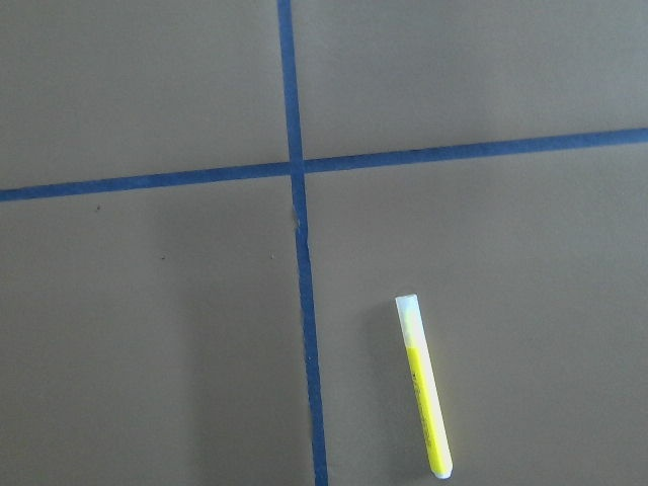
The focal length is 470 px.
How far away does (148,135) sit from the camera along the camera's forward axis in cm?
35.9

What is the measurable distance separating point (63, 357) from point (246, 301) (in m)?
0.155

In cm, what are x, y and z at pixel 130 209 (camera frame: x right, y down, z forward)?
(-15.1, -2.5, 36.2)

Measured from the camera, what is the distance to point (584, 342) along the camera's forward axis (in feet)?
1.101

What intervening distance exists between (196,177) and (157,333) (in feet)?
0.408

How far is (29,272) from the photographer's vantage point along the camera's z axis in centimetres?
37.0

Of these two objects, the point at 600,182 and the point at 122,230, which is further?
the point at 122,230

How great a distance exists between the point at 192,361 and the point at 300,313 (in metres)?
0.092

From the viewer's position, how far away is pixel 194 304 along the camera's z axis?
360mm

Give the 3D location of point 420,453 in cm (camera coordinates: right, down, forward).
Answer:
(7.1, 15.7, 34.8)

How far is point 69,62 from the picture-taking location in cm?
36.3

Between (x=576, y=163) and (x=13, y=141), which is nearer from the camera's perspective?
(x=576, y=163)

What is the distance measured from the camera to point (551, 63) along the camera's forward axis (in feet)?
1.092

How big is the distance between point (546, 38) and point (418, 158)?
123mm

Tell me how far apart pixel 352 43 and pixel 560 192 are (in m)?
0.185

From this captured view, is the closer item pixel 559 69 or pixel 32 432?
pixel 559 69

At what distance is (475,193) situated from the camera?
0.340 m

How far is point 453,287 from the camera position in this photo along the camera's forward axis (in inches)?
13.49

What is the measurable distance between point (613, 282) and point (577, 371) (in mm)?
68

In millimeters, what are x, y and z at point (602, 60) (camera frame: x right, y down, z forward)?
(196, -128, 330)

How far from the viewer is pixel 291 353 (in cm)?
35.4
